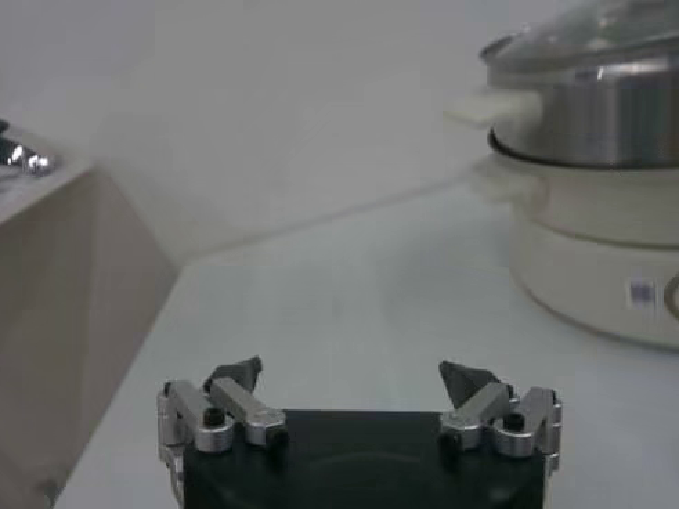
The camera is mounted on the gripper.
the spot at pixel (256, 191) distance from lens (cm): 71.8
the spot at pixel (174, 354) / the spot at pixel (256, 191) distance (cm): 29.7
the spot at pixel (353, 436) → the spot at pixel (498, 242) length (cm): 43.3
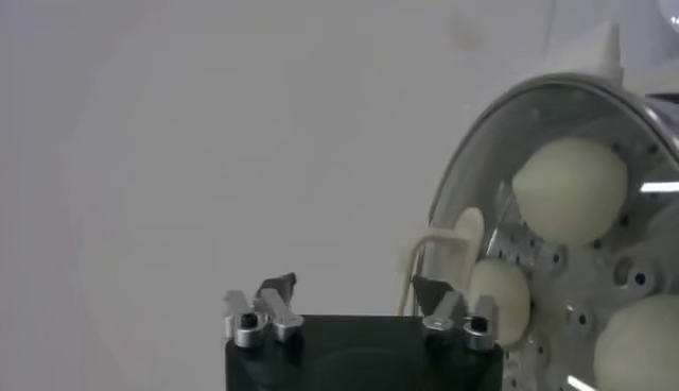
the spot at pixel (317, 119) distance from lens (cm): 54.0
the spot at pixel (317, 119) / the spot at pixel (297, 249) distance (cm): 20.4
the spot at pixel (561, 167) → the spot at pixel (553, 159) length (cm): 1.0
